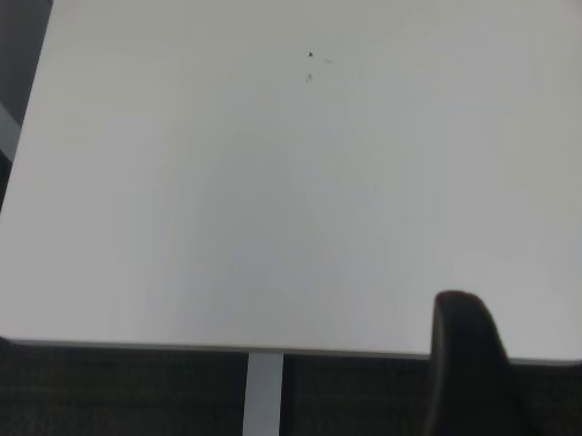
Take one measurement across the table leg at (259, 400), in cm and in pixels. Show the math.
Real size ≈ 6.3 cm
Edges: (246, 400), (280, 402)
Size in pixels = sqrt((280 - 246)^2 + (402 - 400)^2) = 34 px
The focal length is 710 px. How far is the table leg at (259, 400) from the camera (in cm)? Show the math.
Distance = focal length * real size / size in pixels = 710 * 6.3 / 34 = 131.6 cm
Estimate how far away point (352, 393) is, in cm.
131.3
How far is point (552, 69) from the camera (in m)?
0.554
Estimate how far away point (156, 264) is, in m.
0.498
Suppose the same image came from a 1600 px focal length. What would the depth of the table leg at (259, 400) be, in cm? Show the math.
Distance = focal length * real size / size in pixels = 1600 * 6.3 / 34 = 296.5 cm
